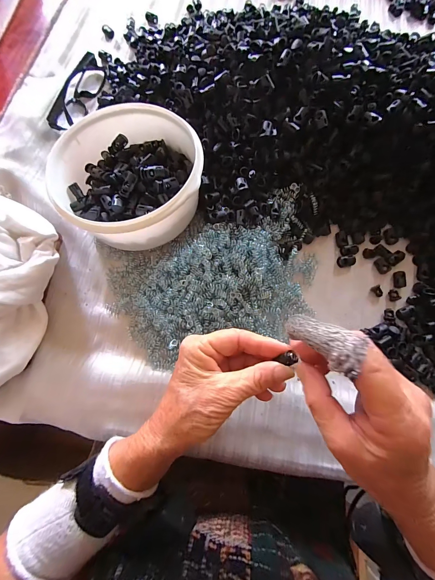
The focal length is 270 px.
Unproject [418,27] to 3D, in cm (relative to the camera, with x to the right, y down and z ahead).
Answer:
(34.9, -45.8, 45.0)

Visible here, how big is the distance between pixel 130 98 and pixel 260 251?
28.2 centimetres

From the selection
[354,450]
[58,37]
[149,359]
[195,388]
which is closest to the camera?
[354,450]

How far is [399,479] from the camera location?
0.170 meters

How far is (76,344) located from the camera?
11.89 inches

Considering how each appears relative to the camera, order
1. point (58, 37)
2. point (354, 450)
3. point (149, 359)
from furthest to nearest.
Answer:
point (58, 37)
point (149, 359)
point (354, 450)

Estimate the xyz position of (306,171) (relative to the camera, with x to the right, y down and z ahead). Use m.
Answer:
(0.106, -0.143, 0.316)

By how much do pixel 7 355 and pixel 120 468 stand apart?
174 mm

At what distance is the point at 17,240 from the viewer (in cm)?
29.0

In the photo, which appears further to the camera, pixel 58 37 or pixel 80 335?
pixel 58 37

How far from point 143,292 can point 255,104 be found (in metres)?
0.251

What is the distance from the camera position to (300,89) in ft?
0.976

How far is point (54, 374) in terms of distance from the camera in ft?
0.952

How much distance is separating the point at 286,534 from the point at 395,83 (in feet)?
1.666

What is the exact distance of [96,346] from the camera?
12.01 inches

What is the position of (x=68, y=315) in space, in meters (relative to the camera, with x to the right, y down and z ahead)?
(-0.175, 0.030, 0.313)

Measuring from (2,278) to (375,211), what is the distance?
1.405 ft

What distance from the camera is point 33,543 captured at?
0.691ft

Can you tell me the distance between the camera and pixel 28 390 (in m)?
0.290

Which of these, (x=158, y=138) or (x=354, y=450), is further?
(x=158, y=138)

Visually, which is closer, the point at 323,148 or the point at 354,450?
the point at 354,450

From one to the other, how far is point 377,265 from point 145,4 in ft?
1.909

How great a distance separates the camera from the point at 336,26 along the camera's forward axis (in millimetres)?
303
